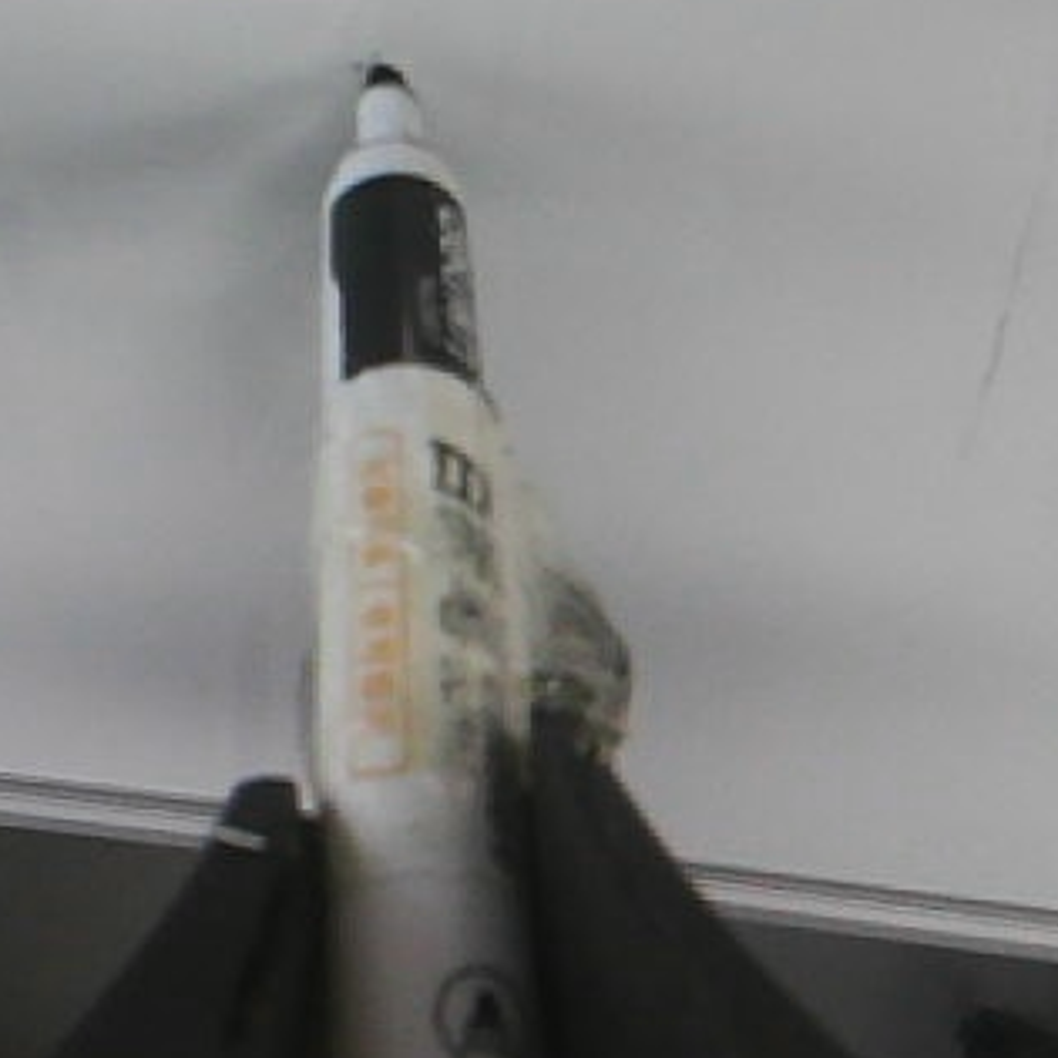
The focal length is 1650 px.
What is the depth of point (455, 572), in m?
0.121
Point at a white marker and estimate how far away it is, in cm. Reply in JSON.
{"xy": [431, 579], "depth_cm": 12.0}
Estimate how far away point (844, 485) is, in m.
0.236
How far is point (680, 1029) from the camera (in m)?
0.080
